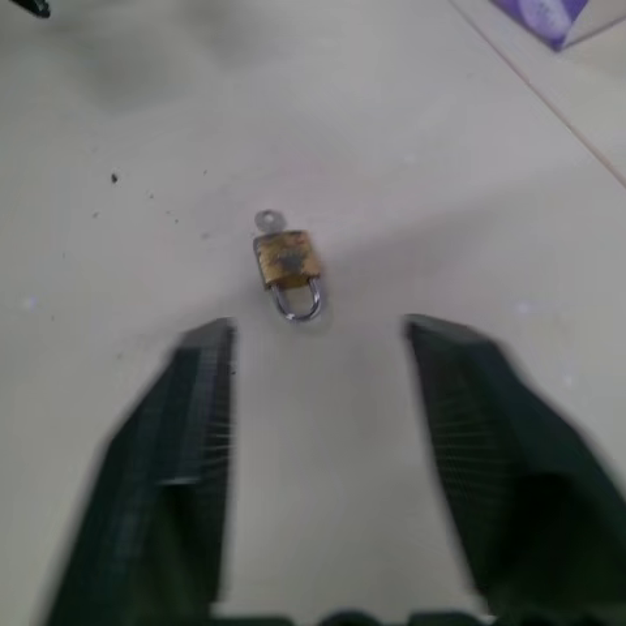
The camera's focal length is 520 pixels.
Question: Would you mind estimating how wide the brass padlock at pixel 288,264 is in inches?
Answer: approx. 1.0 inches

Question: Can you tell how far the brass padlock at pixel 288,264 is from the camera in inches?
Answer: approx. 8.5 inches

